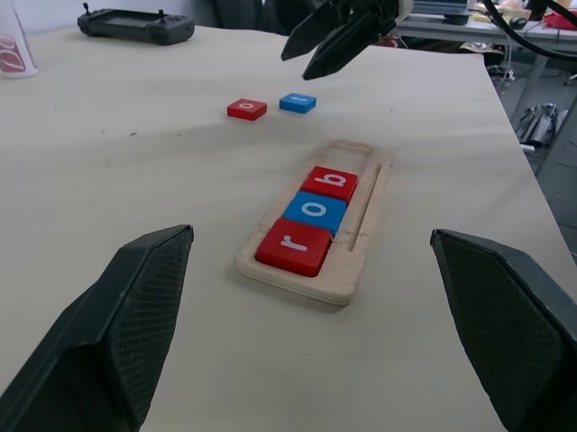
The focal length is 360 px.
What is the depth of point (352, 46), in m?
0.301
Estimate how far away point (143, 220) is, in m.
0.219
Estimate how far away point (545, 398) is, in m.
0.060
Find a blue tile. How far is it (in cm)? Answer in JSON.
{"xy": [311, 209], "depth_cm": 21.8}
